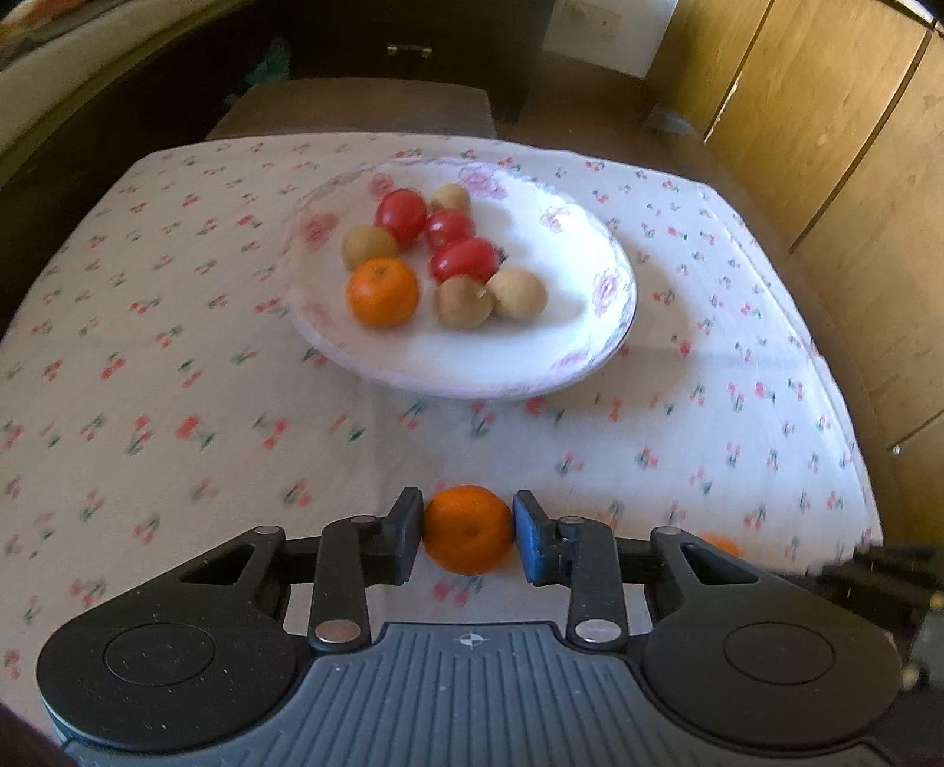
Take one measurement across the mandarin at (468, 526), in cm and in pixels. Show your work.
True size ≈ 3.1 cm
Endpoints: (468, 485), (468, 575)
Size in the image = 575 − 485 = 90 px
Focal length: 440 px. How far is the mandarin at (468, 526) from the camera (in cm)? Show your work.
Distance from the camera = focal length × true size ÷ size in the image = 440 × 3.1 ÷ 90 = 15.2 cm
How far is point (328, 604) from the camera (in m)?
0.068
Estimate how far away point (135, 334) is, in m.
0.186
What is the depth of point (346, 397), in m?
0.194
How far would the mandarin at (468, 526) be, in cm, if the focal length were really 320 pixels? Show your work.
Distance from the camera = focal length × true size ÷ size in the image = 320 × 3.1 ÷ 90 = 11.0 cm
